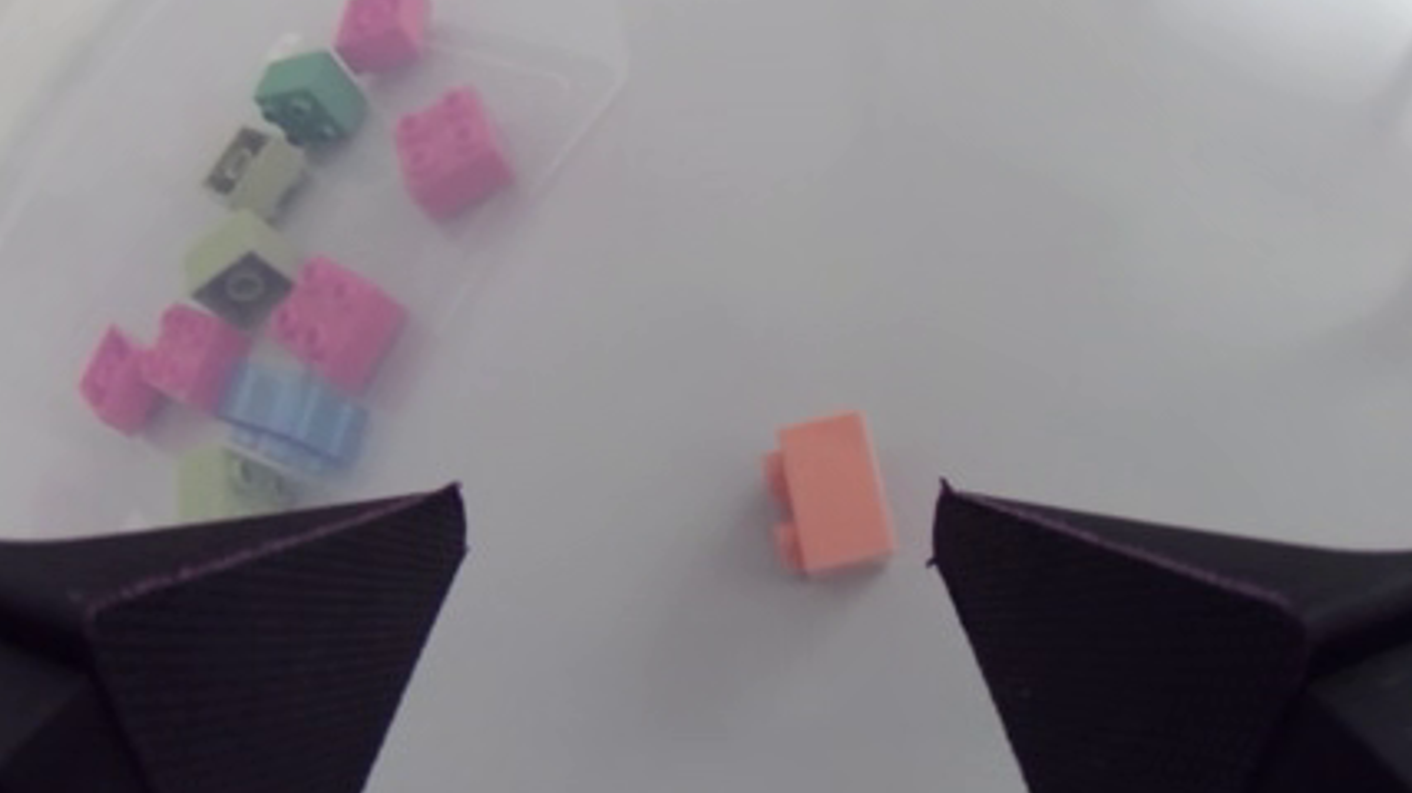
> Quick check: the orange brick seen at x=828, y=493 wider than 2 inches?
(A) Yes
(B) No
B
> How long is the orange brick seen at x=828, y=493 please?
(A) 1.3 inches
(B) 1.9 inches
A
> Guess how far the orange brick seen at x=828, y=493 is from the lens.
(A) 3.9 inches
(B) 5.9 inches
B
